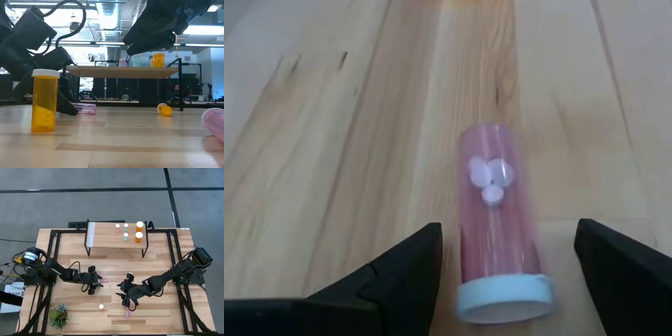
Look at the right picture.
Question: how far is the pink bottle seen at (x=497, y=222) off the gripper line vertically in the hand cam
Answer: up by 1.3 centimetres

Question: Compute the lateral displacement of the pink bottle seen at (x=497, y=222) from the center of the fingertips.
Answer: left by 0.5 centimetres

